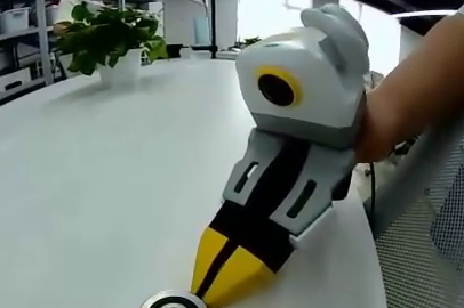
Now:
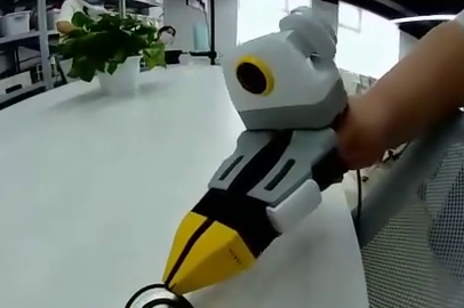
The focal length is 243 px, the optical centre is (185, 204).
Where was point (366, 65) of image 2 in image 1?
hidden
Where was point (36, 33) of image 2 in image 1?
[35, 30]
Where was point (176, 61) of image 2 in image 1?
[177, 55]
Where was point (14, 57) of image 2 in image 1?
[13, 54]
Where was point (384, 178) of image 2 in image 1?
[392, 174]
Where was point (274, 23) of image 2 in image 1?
[276, 18]
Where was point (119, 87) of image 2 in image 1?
[120, 80]
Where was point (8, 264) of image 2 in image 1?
[8, 266]
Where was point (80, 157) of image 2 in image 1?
[82, 152]
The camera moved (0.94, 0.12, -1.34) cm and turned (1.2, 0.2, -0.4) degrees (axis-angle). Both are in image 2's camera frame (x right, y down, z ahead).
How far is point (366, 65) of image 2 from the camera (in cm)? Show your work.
Same point in image 1: hidden, so can't triangulate
Depth by eye: about 344.3 cm
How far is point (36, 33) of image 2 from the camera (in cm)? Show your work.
Same point in image 1: (35, 30)
Lens distortion: too large to triangulate
Depth by eye: about 150.1 cm
